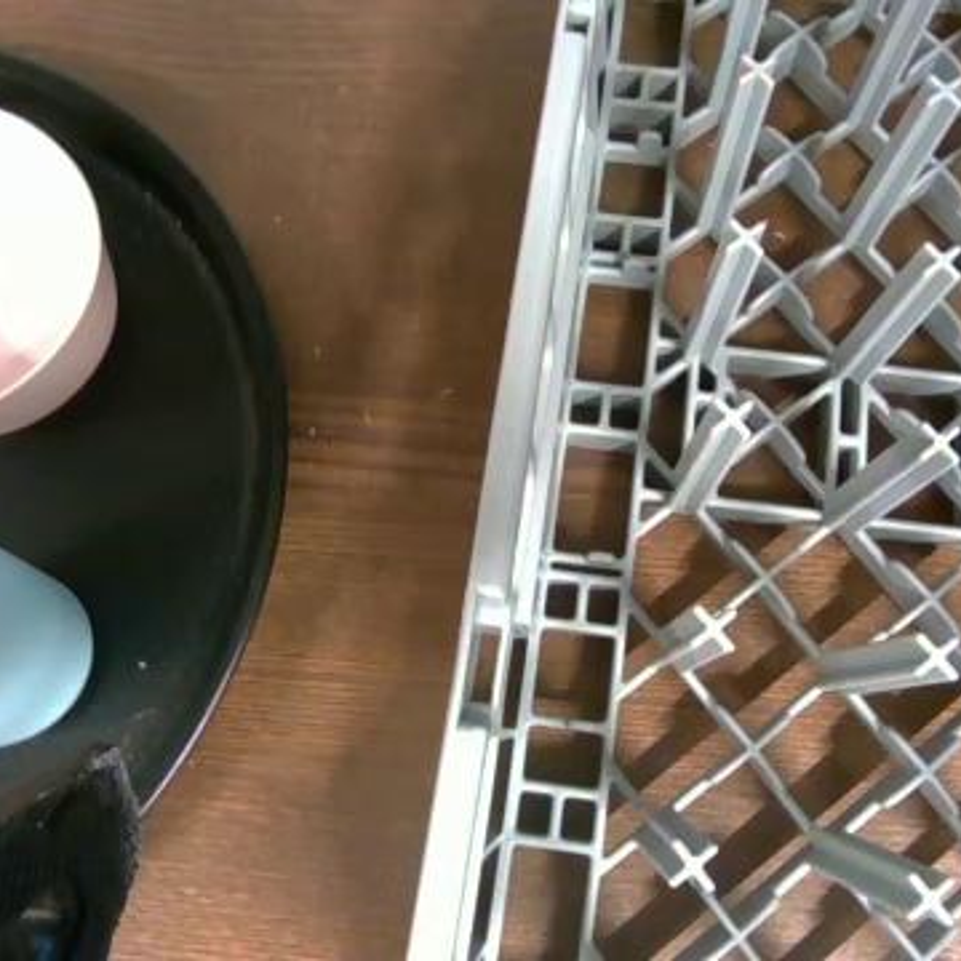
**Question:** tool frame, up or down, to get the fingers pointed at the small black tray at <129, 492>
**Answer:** down

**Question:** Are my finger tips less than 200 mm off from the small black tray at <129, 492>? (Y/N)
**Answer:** N

